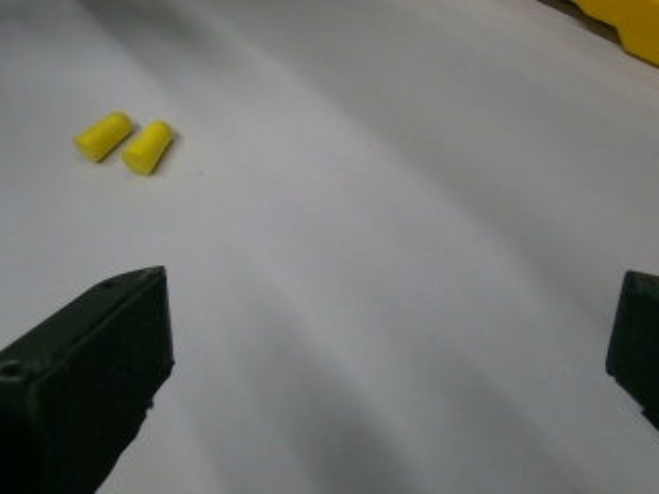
How far is point (445, 182) from me, looking through this camera? Use centimetres. No need to be exact. Use a full sentence. Answer: Point (445, 182) is at a depth of 17cm.
How far does point (87, 248) lie from the point of view of this shot? Use centimetres. No need to be exact. Use a full sentence. Answer: The range from the camera to point (87, 248) is 17cm.
Can you estimate how far point (509, 66) is from point (200, 223)? Use centimetres. No need to be exact. Use a full sentence. Answer: Going straight from point (200, 223) to point (509, 66) covers 15cm.
